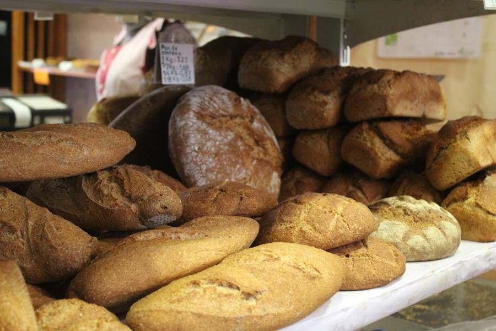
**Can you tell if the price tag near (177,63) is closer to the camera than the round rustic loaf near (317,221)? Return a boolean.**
false

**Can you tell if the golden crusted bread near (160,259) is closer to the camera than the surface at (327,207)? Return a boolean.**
true

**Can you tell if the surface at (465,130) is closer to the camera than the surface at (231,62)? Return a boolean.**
true

